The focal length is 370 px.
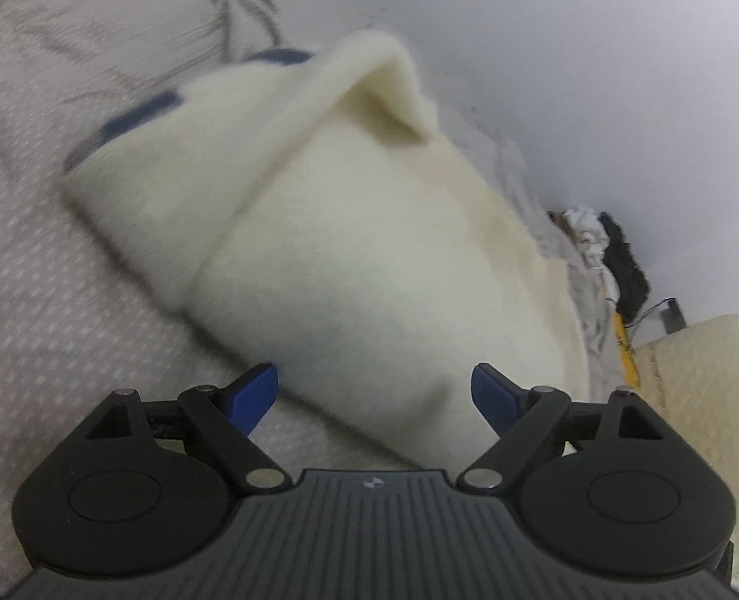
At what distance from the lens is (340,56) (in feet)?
0.533

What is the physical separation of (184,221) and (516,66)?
4.125ft

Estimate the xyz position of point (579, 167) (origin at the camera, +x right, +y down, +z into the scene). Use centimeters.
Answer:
(76.2, -47.4, 113.5)

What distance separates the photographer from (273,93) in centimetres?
14.5

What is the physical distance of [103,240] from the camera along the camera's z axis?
119mm

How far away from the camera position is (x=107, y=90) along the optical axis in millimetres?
156

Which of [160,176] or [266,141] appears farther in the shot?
[266,141]

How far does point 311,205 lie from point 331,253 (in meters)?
0.022

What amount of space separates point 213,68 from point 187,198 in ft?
0.577

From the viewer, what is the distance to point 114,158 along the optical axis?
10.4 centimetres

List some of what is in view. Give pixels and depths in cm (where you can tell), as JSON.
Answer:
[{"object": "grey bedcover", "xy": [55, 319]}, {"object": "cream fleece garment", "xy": [356, 250], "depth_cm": 16.4}]

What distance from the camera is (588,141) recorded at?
41.81 inches

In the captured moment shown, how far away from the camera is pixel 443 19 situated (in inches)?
37.08

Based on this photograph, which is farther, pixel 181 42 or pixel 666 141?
pixel 666 141

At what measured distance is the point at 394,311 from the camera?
17.0 centimetres

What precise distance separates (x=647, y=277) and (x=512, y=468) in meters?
1.706

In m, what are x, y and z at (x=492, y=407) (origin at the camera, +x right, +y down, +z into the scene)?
(0.042, 0.038, 0.120)

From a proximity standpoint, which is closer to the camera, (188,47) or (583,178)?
(188,47)
